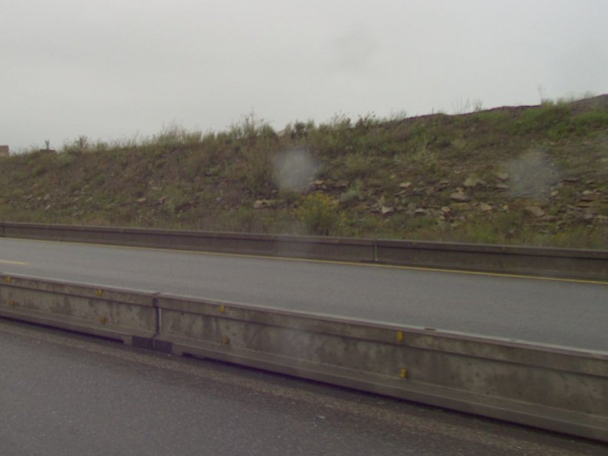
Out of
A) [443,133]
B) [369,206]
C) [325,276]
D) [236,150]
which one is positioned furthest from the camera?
[236,150]

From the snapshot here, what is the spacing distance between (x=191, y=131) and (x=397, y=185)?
11660mm

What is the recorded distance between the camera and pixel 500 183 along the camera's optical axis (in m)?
20.5

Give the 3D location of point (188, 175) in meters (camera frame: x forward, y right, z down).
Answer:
(26.47, -4.69, -2.07)

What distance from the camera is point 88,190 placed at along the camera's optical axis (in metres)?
29.2

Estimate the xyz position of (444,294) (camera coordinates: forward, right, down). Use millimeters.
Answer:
(9330, 1777, 832)

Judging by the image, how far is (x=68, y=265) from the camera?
1215cm

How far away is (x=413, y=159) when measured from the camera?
74.2 ft

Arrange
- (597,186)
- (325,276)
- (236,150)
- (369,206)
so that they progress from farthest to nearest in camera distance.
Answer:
(236,150) > (369,206) > (597,186) > (325,276)

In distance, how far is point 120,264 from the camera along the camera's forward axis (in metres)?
12.6

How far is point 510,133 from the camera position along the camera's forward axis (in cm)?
2262

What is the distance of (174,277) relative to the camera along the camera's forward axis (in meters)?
10.6

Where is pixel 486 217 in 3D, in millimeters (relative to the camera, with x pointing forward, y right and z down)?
(19365, 4810, -328)

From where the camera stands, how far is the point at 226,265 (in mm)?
12509

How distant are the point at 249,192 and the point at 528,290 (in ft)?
49.8

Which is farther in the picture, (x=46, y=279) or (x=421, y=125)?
(x=421, y=125)

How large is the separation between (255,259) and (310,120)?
14734 millimetres

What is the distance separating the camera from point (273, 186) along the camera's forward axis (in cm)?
2423

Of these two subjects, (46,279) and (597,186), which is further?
(597,186)

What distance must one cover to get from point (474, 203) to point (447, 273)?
27.7 feet

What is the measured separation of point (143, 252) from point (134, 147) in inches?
684

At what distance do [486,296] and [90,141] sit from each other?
27086 millimetres
